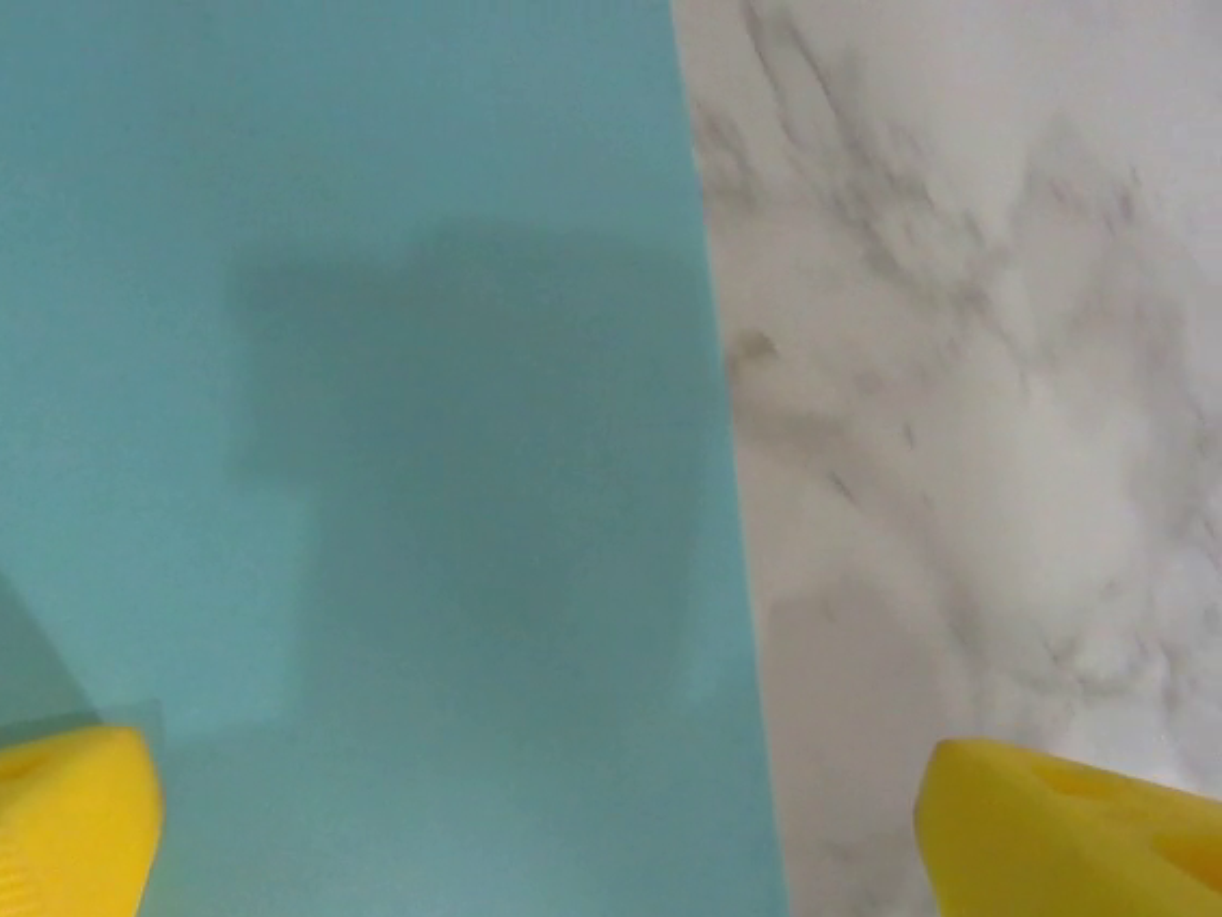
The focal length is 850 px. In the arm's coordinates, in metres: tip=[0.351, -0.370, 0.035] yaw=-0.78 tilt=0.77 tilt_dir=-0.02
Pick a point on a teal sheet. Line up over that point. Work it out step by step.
Teal sheet: at (314, 433)
Going straight down, the gripper lands at: (439, 732)
Offset right in the image ≈ -0.017 m
Offset up in the image ≈ 0.040 m
Image right, in the arm's axes = (cos(yaw), sin(yaw)) = (cos(-0.78), sin(-0.78)) = (0.711, -0.703)
Image up, in the arm's axes = (-sin(yaw), cos(yaw)) = (0.703, 0.711)
Move = offset right · image right + offset up · image up = -0.017 · (0.711, -0.703) + 0.040 · (0.703, 0.711) = (0.016, 0.040) m
Target = tip + move = (0.351, -0.370) + (0.016, 0.040) = (0.367, -0.330) m
Distance to move = √(0.016² + 0.040²) = 0.043 m
Lined up before moving (within 0.02 m)? 0.043 ≥ 0.02, so no
